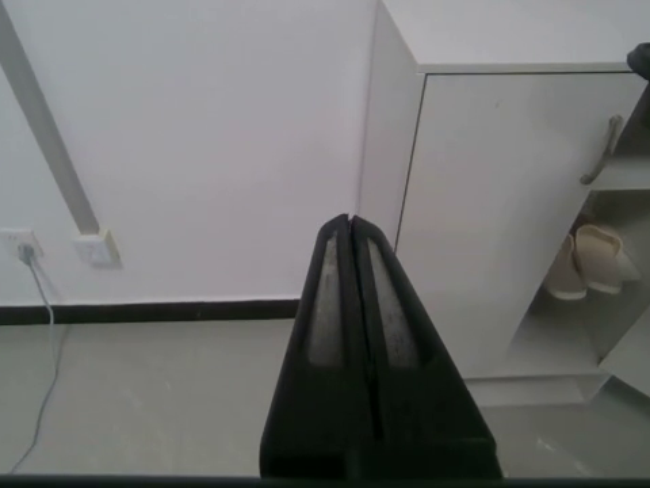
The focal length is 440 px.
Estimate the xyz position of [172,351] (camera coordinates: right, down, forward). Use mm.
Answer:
(-364, 256, 1051)

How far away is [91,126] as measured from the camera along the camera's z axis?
29.68 inches

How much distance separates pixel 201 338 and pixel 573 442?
0.859 m

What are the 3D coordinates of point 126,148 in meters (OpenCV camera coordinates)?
(-0.354, -0.170, 0.786)

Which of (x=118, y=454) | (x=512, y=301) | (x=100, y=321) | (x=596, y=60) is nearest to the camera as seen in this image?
(x=596, y=60)

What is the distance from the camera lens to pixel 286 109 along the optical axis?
0.755 meters

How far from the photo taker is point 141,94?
2.366ft

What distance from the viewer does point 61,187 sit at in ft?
2.650

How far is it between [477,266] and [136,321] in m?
0.840

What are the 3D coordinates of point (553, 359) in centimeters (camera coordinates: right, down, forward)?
(46.7, 23.7, 92.0)

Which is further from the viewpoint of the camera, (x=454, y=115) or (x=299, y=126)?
(x=299, y=126)

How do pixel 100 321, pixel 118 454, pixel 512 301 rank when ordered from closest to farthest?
pixel 512 301 → pixel 118 454 → pixel 100 321

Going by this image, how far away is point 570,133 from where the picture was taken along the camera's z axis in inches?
19.89

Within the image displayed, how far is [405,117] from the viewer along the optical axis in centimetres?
49.5

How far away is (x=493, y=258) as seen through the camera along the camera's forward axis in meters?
0.637

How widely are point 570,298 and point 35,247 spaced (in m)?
1.043

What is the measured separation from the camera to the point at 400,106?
52.1 cm

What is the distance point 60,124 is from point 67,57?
0.121 meters

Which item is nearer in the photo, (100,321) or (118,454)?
(118,454)

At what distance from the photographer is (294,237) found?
958mm

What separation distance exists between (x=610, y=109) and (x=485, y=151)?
5.30 inches

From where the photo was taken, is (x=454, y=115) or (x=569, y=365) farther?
(x=569, y=365)

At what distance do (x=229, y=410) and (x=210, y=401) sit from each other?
0.047 metres
